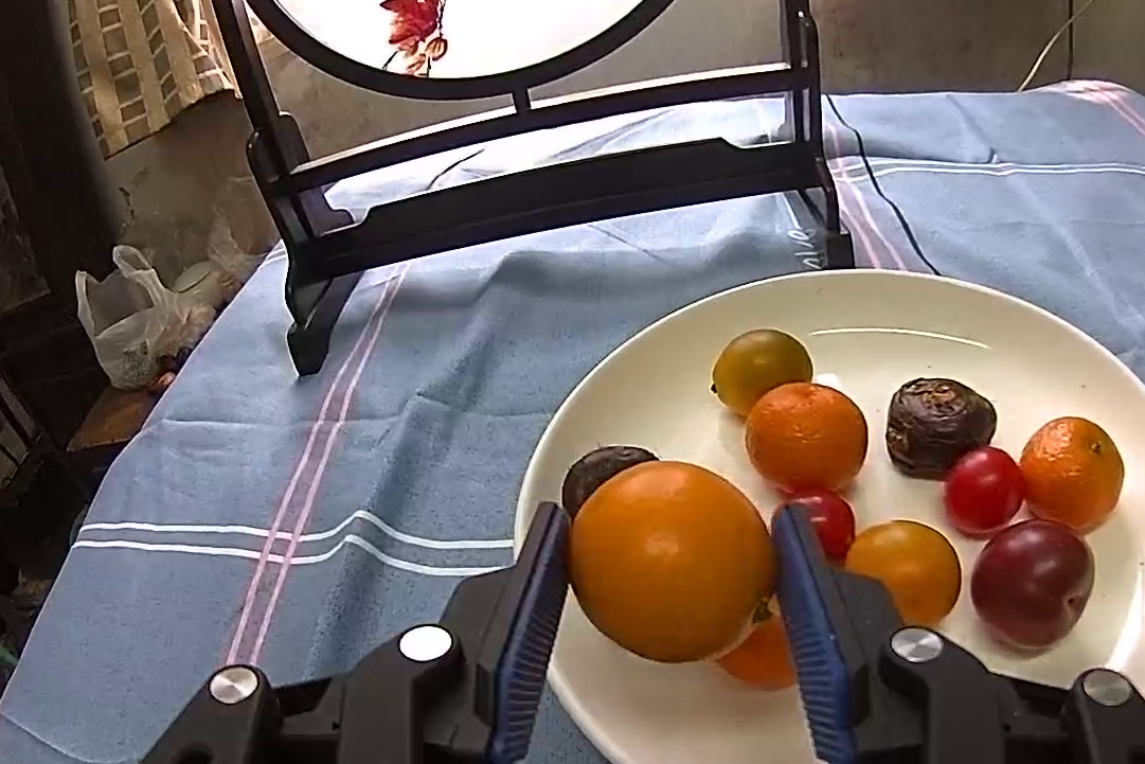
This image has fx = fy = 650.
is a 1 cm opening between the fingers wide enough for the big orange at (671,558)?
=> Nope.
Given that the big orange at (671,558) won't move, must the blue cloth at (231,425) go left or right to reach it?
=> Right.
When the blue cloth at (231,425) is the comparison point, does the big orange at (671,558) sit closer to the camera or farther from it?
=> Closer.
